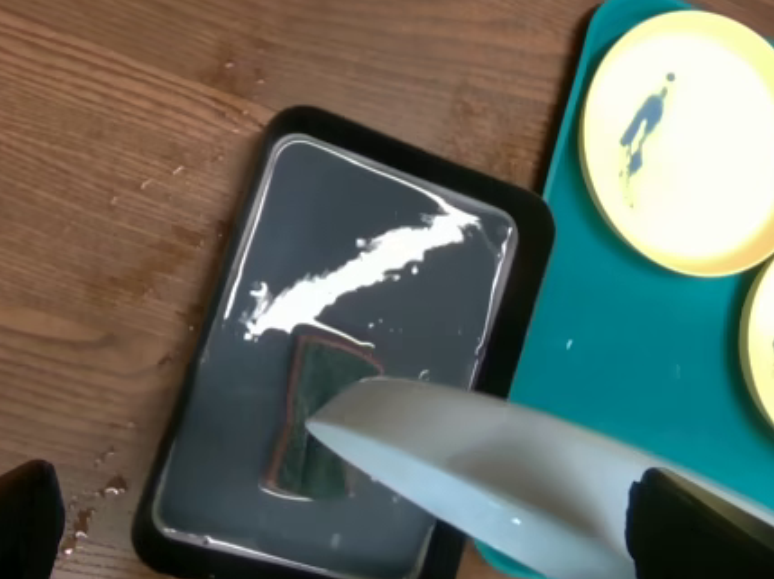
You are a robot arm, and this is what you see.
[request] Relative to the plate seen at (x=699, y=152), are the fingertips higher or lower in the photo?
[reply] lower
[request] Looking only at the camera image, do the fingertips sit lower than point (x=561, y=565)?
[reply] nope
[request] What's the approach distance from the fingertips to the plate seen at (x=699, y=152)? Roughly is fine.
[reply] 14 in
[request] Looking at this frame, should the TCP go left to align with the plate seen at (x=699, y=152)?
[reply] nope
